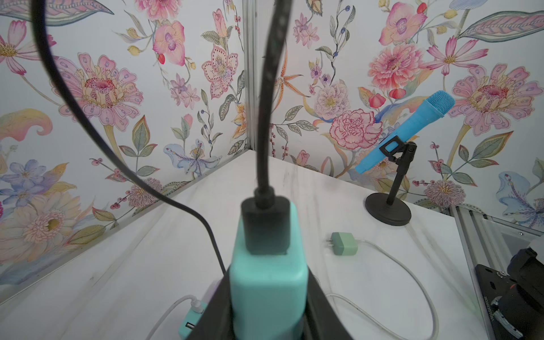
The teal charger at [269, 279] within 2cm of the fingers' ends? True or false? false
